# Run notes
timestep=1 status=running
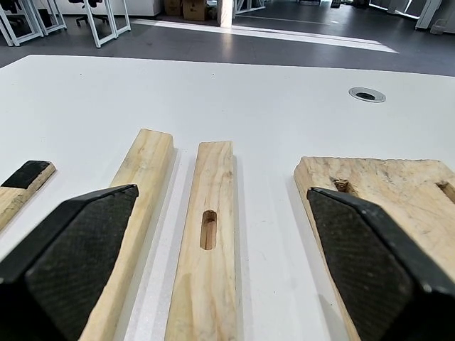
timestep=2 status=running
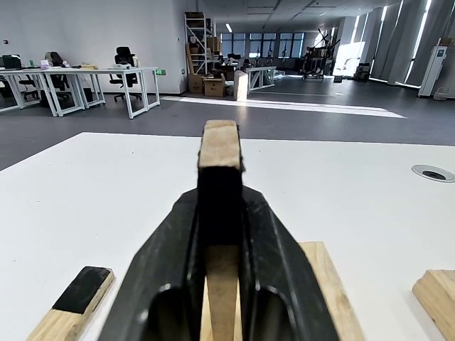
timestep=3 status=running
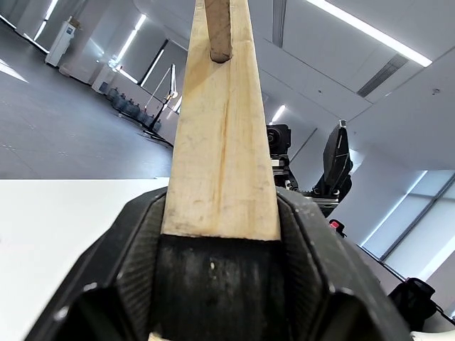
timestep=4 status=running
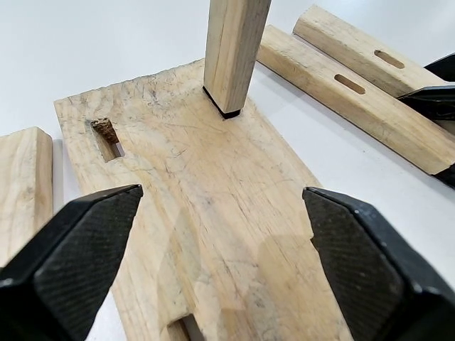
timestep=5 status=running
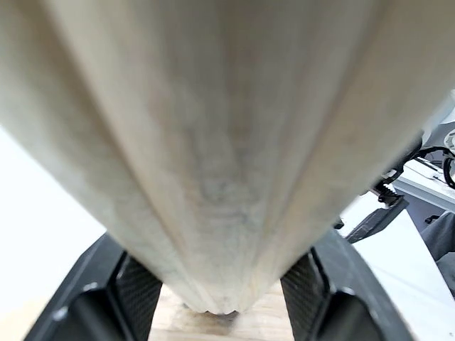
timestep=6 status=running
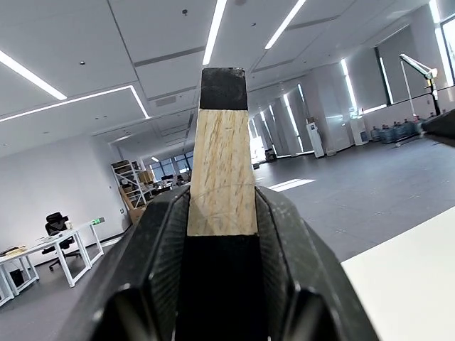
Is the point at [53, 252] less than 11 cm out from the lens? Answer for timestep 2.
No.
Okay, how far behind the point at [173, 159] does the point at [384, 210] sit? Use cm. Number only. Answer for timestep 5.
15.9
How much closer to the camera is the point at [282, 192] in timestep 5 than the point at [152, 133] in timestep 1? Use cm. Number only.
17.9
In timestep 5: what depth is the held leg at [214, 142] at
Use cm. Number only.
3.4
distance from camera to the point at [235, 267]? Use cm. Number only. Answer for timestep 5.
6.1
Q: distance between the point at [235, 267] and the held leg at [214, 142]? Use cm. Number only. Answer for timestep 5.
4.1
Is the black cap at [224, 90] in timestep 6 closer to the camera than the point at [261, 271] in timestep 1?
Yes.
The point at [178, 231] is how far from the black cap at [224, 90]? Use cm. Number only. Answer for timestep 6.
8.0
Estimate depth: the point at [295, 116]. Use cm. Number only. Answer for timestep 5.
3.2
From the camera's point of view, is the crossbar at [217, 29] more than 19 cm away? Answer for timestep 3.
No.
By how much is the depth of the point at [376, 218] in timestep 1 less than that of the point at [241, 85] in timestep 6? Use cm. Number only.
5.8
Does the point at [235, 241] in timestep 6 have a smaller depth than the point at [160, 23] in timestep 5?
No.
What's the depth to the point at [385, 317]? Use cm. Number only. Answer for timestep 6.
37.5
